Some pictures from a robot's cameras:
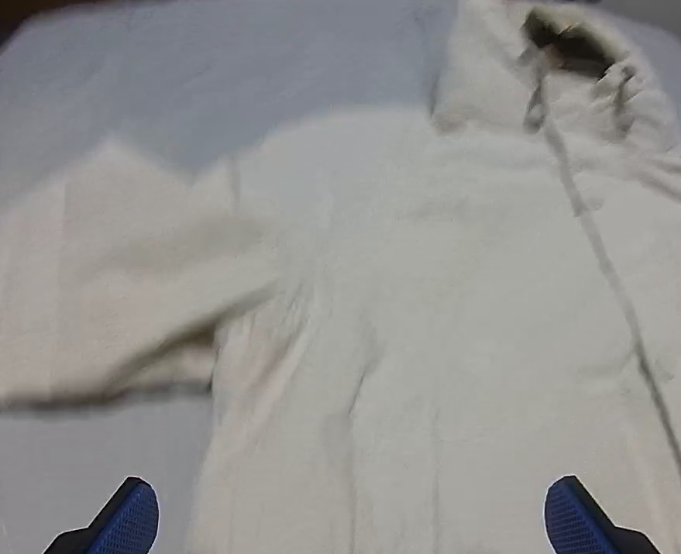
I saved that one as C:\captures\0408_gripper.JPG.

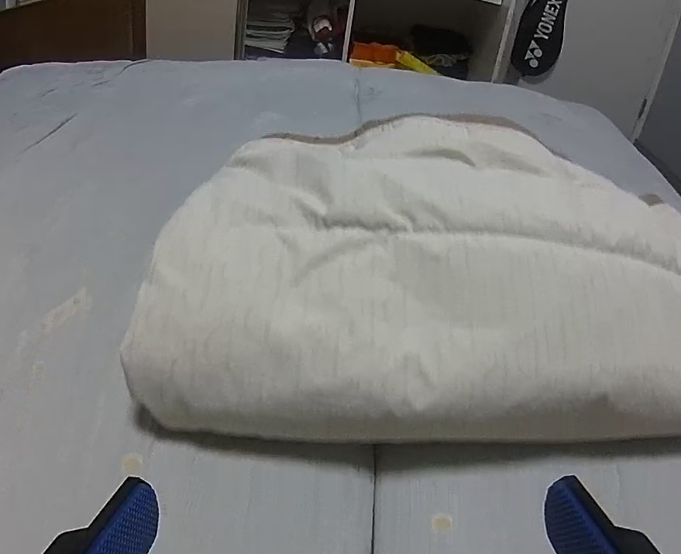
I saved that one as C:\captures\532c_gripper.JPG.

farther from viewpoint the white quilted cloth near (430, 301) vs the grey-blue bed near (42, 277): the grey-blue bed
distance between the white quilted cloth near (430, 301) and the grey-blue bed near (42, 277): 32 cm
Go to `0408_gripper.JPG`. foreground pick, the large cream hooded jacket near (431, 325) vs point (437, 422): point (437, 422)
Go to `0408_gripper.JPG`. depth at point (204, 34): 69 cm
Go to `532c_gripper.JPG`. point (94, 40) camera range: 95 cm
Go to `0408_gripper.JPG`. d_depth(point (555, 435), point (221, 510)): 4 cm
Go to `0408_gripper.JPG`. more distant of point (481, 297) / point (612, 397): point (481, 297)
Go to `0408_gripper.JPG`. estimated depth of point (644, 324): 25 cm
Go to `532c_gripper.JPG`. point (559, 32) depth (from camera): 176 cm
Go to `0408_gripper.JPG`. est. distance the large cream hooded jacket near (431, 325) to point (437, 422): 6 cm
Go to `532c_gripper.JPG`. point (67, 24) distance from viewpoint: 92 cm
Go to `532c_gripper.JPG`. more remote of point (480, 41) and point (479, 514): point (480, 41)
